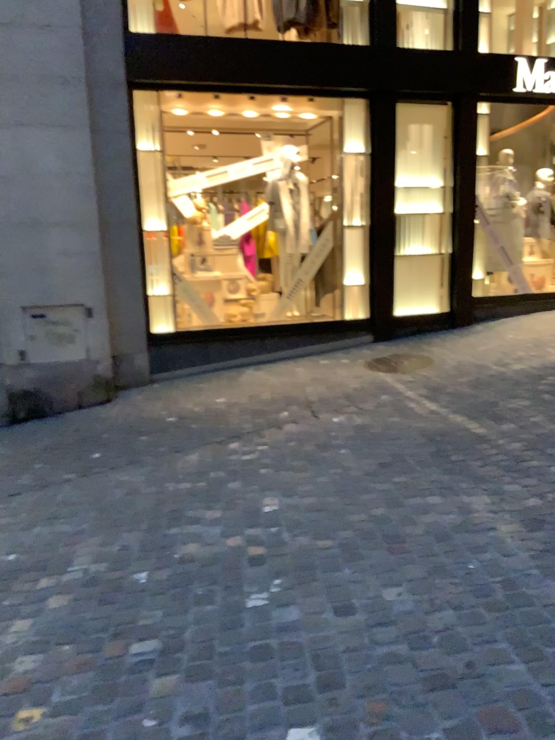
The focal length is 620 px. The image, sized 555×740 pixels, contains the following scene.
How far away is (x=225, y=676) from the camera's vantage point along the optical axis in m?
1.94

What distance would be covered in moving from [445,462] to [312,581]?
139 cm

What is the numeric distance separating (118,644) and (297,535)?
95cm

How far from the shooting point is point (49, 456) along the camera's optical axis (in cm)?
458

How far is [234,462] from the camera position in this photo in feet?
13.1

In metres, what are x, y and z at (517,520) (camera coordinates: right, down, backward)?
(1.06, 0.69, -2.71)

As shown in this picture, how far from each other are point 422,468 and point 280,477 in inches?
32.1

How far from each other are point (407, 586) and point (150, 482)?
1985 millimetres

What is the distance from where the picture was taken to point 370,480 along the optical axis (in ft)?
11.1

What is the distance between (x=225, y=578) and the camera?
2.53m

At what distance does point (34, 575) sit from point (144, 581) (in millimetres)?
580

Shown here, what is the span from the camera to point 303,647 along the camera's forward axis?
2.02 metres

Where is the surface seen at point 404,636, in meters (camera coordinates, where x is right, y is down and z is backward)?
(0.42, 0.89, -2.01)

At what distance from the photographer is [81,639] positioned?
2.25 metres

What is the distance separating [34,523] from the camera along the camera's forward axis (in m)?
3.42

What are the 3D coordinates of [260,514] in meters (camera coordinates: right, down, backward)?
(-0.08, 0.77, -3.13)

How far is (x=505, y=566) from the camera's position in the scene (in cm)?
235
